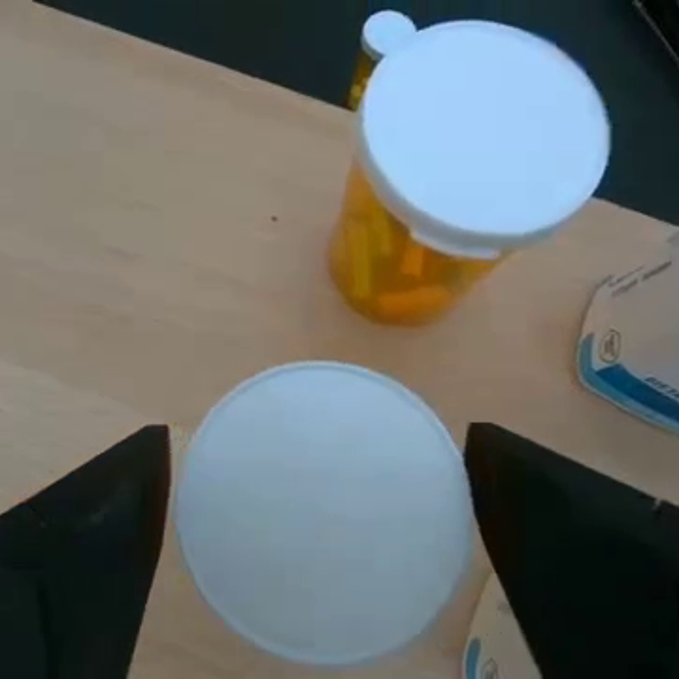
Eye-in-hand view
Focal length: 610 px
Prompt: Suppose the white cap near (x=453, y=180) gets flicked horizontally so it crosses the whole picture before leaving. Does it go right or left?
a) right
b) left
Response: b

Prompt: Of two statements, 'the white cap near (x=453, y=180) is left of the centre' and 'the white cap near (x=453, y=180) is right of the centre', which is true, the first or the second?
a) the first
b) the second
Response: b

